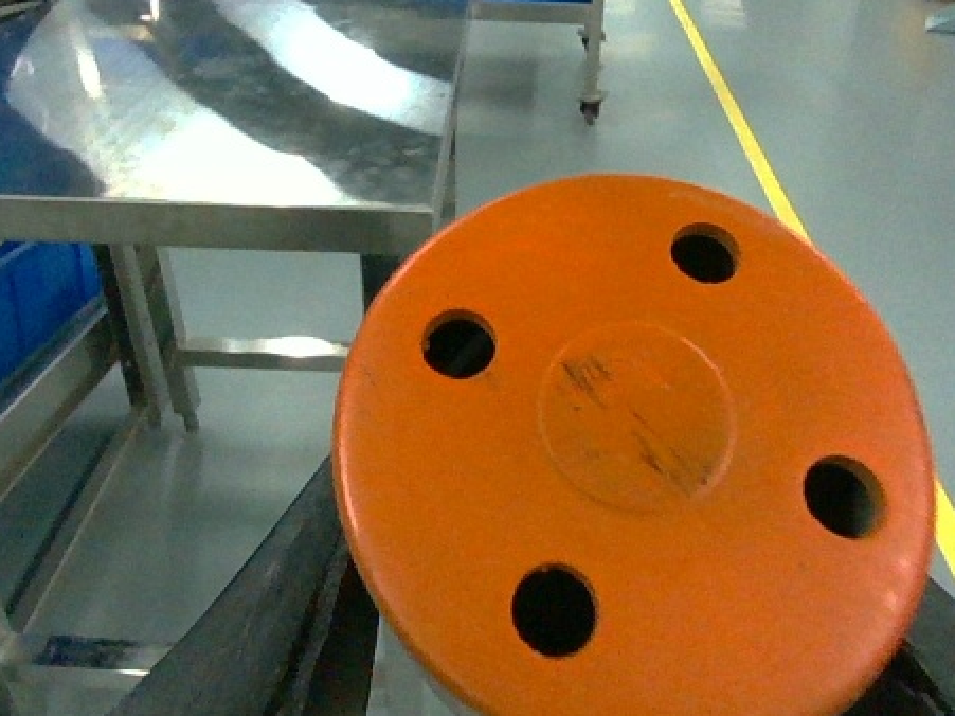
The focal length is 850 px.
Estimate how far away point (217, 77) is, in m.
0.845
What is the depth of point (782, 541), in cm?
6.3
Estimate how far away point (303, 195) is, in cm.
62.2
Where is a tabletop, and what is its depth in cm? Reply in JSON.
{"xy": [176, 132], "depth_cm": 72.5}
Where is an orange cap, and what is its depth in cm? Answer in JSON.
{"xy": [640, 437], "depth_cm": 6.4}
